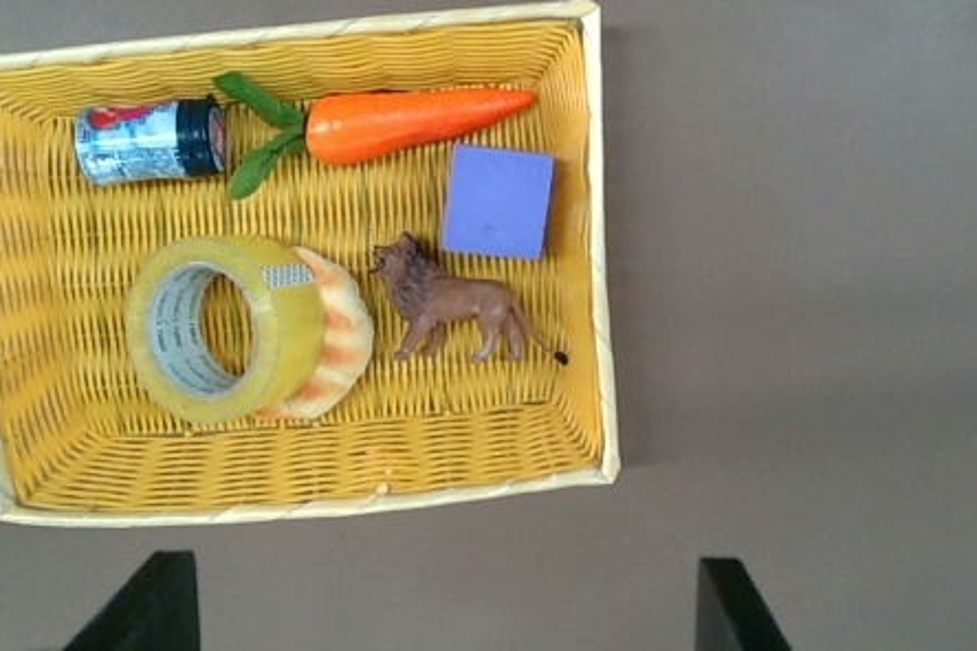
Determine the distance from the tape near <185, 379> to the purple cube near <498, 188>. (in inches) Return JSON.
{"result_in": 8.8}
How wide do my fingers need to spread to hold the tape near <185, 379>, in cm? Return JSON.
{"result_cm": 12.0}
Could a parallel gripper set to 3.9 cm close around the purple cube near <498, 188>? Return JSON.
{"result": false}
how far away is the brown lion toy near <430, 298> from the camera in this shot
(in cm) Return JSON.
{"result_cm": 53.8}
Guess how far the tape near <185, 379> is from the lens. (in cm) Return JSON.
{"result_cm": 52.1}
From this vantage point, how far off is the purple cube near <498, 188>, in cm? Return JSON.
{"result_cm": 49.9}
